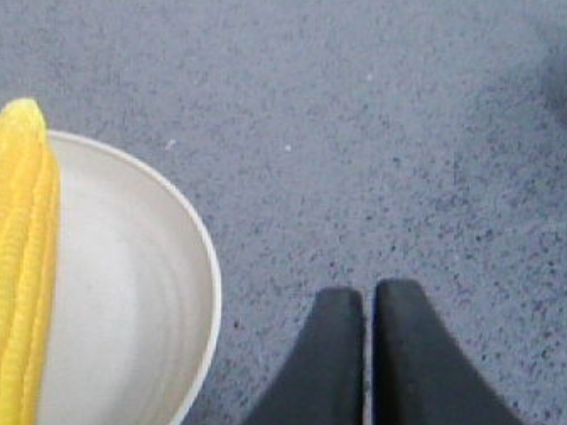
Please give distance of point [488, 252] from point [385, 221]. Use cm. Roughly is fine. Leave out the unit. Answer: 5
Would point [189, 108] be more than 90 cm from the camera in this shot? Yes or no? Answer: No
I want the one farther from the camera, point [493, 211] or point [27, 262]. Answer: point [493, 211]
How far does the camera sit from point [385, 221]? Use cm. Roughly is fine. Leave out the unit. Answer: 38
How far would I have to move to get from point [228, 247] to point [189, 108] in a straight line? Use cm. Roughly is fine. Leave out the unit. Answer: 10
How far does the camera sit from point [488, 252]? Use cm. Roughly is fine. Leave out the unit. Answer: 37
